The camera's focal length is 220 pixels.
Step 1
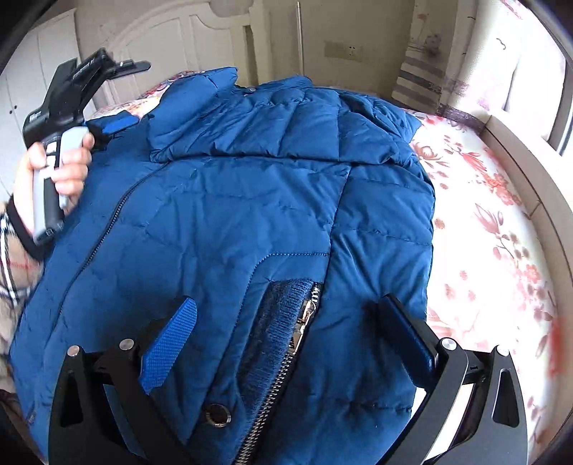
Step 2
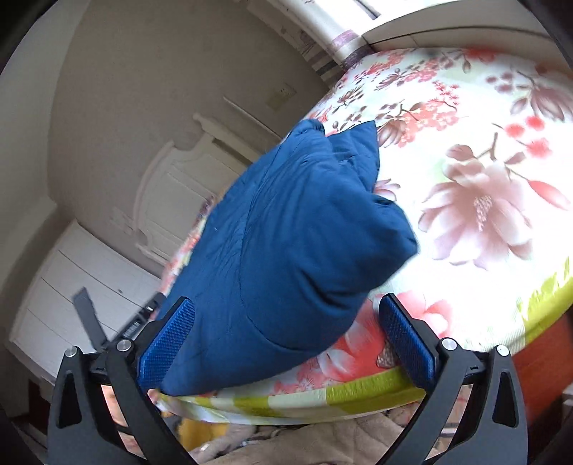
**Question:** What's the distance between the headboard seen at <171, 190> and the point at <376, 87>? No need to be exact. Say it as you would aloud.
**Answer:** sixty-one inches

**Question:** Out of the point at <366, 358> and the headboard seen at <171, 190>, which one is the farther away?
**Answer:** the headboard seen at <171, 190>

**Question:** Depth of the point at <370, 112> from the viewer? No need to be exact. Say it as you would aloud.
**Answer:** nine inches

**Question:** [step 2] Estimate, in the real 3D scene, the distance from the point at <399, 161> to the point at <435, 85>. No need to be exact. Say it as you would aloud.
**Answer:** five inches

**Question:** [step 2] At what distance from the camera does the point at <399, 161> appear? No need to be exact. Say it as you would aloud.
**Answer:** seven inches

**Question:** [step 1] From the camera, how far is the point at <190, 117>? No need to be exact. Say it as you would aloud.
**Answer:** nine inches

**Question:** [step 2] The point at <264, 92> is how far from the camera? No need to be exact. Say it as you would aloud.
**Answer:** forty-one inches

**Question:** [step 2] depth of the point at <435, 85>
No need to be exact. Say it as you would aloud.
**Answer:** six inches

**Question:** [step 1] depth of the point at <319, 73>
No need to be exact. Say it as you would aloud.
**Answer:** thirty-three inches

